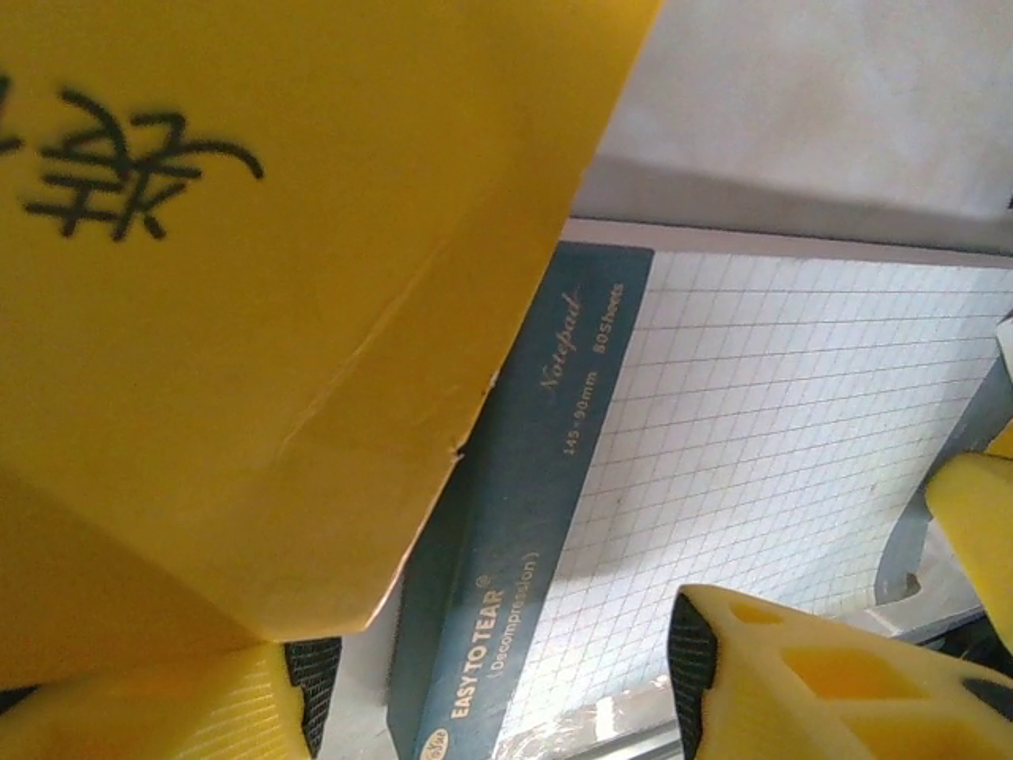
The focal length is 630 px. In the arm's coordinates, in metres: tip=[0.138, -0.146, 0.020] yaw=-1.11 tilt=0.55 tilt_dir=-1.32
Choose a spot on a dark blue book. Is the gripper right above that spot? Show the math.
Dark blue book: pixel (483, 561)
Going straight down, the gripper lands at: (501, 612)
Error right in the picture ≈ -0.003 m
Error up in the picture ≈ 0.014 m
Picture right, in the arm's axes = (cos(yaw), sin(yaw)) = (cos(-1.11), sin(-1.11)) = (0.445, -0.896)
Picture up, in the arm's axes = (-sin(yaw), cos(yaw)) = (0.896, 0.445)
Move = error right × picture right + error up × picture up = -0.003 × (0.445, -0.896) + 0.014 × (0.896, 0.445) = (0.011, 0.009) m
Goal = tip + move = (0.138, -0.146) + (0.011, 0.009) = (0.149, -0.137) m
Length of the move = √(0.011² + 0.009²) = 0.014 m
Lined up (within 0.02 m)? 0.014 < 0.02, so yes
